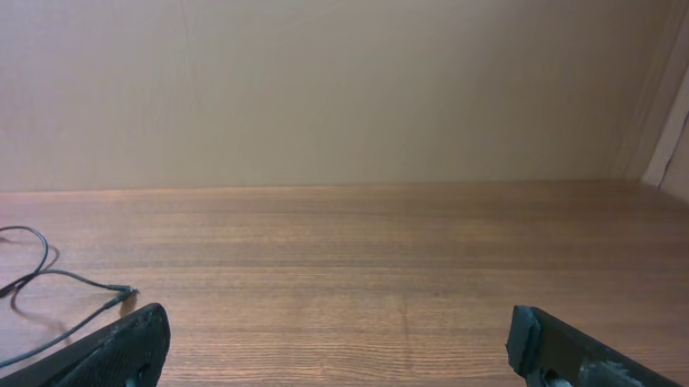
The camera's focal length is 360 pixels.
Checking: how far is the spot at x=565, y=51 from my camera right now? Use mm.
It's roughly 549 mm from the lens.
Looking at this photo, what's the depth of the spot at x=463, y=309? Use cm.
About 35.7 cm.
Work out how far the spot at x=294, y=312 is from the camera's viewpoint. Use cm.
The spot at x=294, y=312 sits about 35.9 cm away.
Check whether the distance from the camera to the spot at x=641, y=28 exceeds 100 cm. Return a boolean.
False
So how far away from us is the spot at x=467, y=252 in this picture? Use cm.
About 44.8 cm.
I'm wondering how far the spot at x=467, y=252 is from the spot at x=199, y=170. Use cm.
approx 45.8 cm
